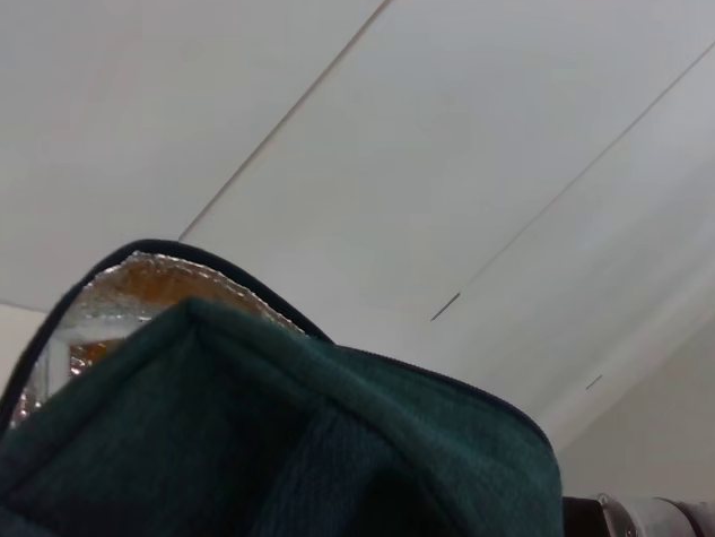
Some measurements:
pixel 390,323 distance to camera: 70.9 centimeters
closest to lens, pixel 574,279 or pixel 568,41: pixel 568,41
more remote of pixel 302,127 and pixel 644,274: pixel 644,274
range offset pixel 696,412 behind pixel 446,364: 69.2 centimeters
